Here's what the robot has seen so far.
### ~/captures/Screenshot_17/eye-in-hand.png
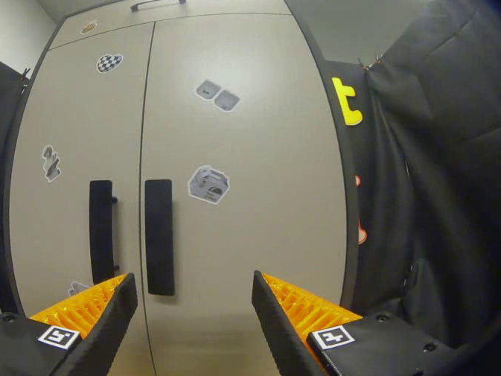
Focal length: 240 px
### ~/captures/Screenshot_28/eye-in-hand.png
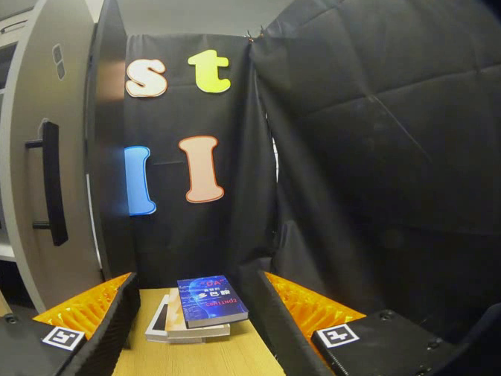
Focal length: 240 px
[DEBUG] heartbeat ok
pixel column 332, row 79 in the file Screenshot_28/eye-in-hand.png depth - 634 millimeters
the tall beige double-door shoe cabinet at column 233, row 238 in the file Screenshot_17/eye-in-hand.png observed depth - 279 millimeters
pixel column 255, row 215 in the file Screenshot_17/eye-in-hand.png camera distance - 283 millimeters
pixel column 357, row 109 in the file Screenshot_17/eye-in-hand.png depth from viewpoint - 897 millimeters
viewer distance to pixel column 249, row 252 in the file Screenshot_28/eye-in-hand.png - 1100 millimeters
